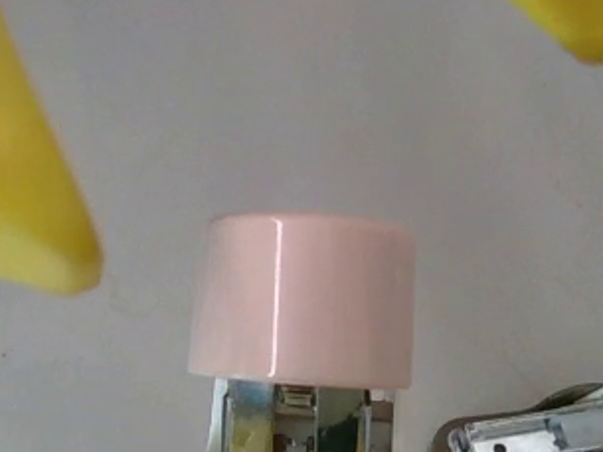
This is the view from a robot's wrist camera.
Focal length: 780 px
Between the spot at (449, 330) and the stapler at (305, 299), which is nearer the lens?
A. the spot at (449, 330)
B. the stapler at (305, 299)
B
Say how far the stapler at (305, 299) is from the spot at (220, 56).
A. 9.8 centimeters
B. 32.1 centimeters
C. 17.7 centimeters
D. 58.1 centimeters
B
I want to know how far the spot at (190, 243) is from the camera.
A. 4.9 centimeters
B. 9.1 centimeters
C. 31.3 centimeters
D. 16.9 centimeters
C
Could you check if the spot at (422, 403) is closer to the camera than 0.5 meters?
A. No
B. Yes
B
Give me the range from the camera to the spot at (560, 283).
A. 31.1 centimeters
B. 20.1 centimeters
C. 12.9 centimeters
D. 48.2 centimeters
A
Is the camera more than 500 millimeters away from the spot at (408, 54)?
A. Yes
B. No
B
